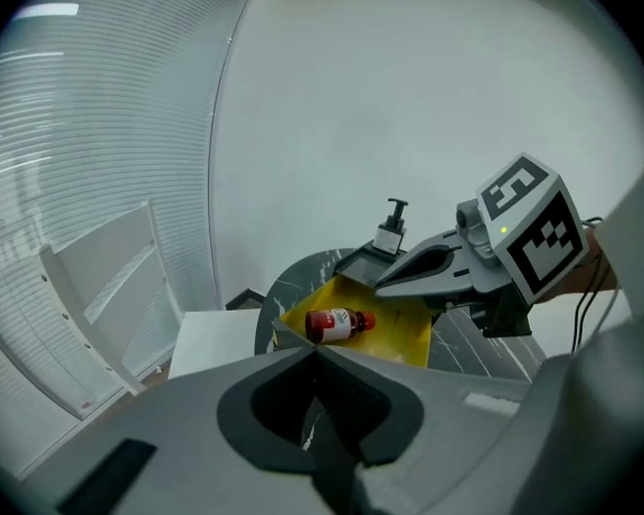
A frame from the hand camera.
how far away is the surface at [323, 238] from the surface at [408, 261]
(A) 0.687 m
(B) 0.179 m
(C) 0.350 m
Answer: A
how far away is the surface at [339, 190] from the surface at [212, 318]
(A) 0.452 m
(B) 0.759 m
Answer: B
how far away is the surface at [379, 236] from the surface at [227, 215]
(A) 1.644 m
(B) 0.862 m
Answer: B
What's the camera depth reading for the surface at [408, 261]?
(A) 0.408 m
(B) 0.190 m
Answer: B
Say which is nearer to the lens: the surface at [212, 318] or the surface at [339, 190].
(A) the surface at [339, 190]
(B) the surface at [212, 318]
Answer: B
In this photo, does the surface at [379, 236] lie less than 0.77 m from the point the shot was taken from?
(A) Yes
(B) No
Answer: A
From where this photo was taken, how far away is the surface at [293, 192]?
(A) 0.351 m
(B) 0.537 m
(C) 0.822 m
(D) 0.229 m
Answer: C
